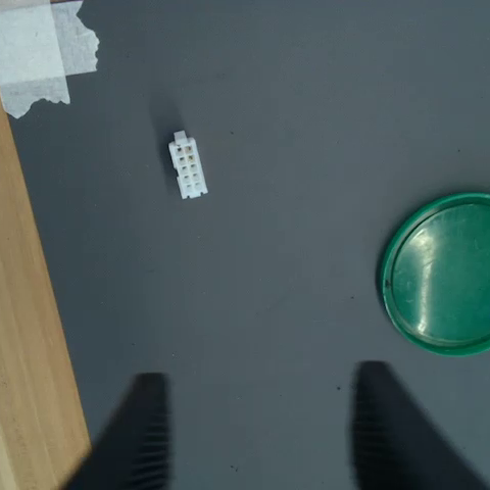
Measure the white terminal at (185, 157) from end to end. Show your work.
Physical size: about 3.1 cm
Edge pixels: (179, 132), (195, 197)
Size in pixels = sqrt((195 - 179)^2 + (197 - 132)^2) = 67 px
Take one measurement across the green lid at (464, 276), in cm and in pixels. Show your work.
Physical size: about 8.7 cm
Edge pixels: (464, 194), (464, 354)
Size in pixels = 354 - 194 = 160 px
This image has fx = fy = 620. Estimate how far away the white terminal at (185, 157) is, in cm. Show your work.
Depth = focal length * physical size / size in pixels = 620 * 3.1 / 67 = 28.7 cm
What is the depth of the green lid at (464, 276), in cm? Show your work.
Depth = focal length * physical size / size in pixels = 620 * 8.7 / 160 = 33.7 cm
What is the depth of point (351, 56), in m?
0.292
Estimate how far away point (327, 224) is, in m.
0.313
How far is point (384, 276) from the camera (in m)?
0.317
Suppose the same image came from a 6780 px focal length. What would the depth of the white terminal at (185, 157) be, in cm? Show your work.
Depth = focal length * physical size / size in pixels = 6780 * 3.1 / 67 = 313.7 cm
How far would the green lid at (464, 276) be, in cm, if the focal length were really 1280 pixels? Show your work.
Depth = focal length * physical size / size in pixels = 1280 * 8.7 / 160 = 69.6 cm
